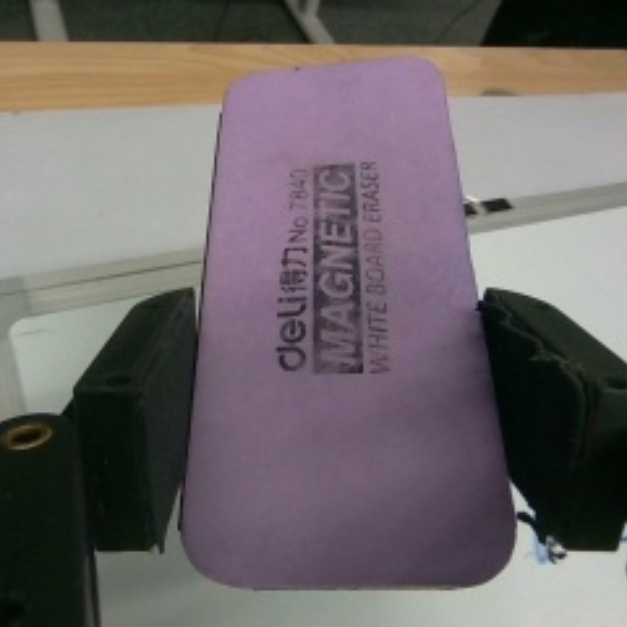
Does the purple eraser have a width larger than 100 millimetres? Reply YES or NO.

NO

